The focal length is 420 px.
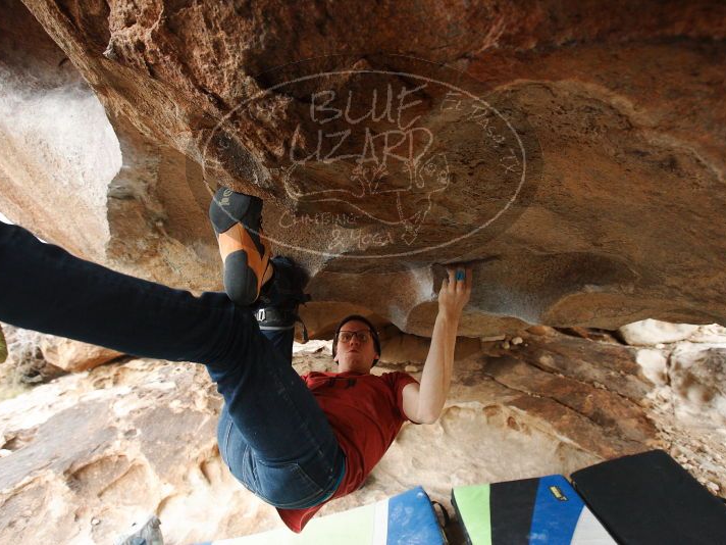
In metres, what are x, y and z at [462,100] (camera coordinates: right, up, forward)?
(0.19, 0.33, 0.79)

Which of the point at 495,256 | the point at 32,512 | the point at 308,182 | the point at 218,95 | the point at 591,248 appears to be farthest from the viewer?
the point at 32,512

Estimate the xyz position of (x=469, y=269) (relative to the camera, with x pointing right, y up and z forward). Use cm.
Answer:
(45, 1, 175)

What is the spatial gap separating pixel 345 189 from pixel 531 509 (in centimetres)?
173

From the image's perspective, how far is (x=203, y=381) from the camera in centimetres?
304

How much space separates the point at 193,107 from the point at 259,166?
227mm

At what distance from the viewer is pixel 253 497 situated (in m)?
2.28

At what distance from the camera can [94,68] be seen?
3.71 feet

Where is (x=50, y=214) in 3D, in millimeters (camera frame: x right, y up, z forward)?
(-1714, 316, 2305)

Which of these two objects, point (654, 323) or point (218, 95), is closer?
point (218, 95)

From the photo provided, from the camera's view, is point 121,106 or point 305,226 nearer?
point 121,106

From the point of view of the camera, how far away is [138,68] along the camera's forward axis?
0.94m

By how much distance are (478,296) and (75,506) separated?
2.33m

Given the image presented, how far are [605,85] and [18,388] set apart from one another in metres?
5.75

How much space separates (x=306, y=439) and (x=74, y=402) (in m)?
2.86

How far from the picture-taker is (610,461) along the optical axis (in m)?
2.08

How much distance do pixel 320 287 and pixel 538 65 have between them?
165 centimetres

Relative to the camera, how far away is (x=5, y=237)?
719mm

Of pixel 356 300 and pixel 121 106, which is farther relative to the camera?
pixel 356 300

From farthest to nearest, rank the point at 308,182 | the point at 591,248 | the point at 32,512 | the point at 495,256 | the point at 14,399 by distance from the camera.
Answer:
the point at 14,399 > the point at 32,512 > the point at 495,256 > the point at 591,248 > the point at 308,182

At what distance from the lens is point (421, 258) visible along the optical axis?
5.76 feet

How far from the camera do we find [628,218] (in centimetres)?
110

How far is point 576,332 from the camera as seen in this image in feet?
10.9
